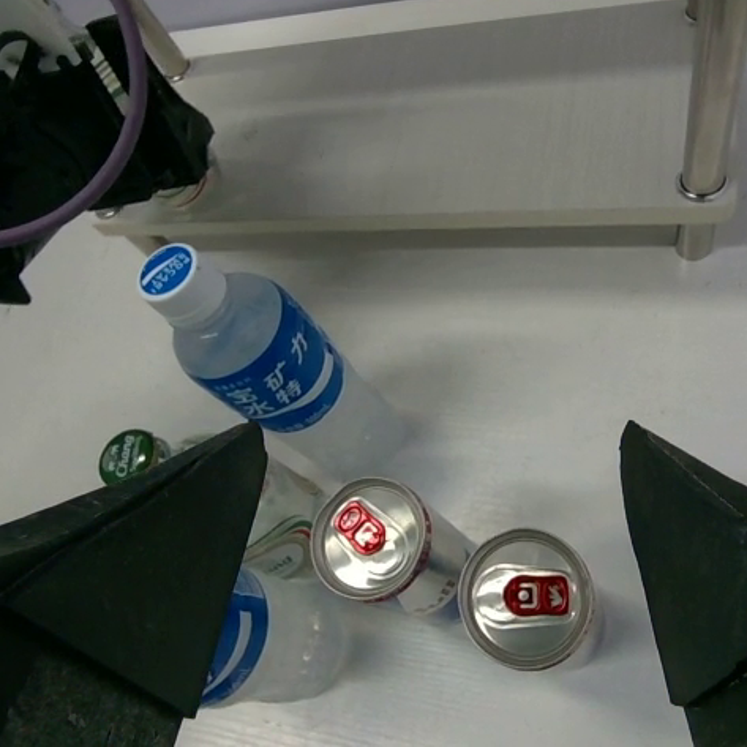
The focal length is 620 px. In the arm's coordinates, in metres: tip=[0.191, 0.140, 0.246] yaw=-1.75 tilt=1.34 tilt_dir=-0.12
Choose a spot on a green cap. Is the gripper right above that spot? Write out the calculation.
Green cap: at (135, 450)
Spot straight below the gripper: (522, 534)
Error right in the picture: about -0.162 m
Error up in the picture: about 0.035 m
Picture right, in the arm's axes = (cos(yaw), sin(yaw)) = (cos(-1.75), sin(-1.75)) = (-0.178, -0.984)
Picture up, in the arm's axes = (-sin(yaw), cos(yaw)) = (0.984, -0.178)
Move = error right * picture right + error up * picture up = -0.162 * (-0.178, -0.984) + 0.035 * (0.984, -0.178) = (0.063, 0.153) m
New position = tip + move = (0.191, 0.140) + (0.063, 0.153) = (0.254, 0.293) m
Length of the move = sqrt(0.063^2 + 0.153^2) = 0.165 m
Lined up (within 0.02 m)? 0.165 >= 0.02, so no
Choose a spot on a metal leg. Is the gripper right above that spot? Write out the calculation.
Metal leg: at (727, 43)
Spot straight below the gripper: (522, 534)
Error right in the picture: about 0.112 m
Error up in the picture: about 0.213 m
Picture right, in the arm's axes = (cos(yaw), sin(yaw)) = (cos(-1.75), sin(-1.75)) = (-0.178, -0.984)
Picture up, in the arm's axes = (-sin(yaw), cos(yaw)) = (0.984, -0.178)
Move = error right * picture right + error up * picture up = 0.112 * (-0.178, -0.984) + 0.213 * (0.984, -0.178) = (0.190, -0.148) m
New position = tip + move = (0.191, 0.140) + (0.190, -0.148) = (0.381, -0.008) m
Length of the move = sqrt(0.190^2 + (-0.148)^2) = 0.241 m
Lined up (within 0.02 m)? 0.241 >= 0.02, so no
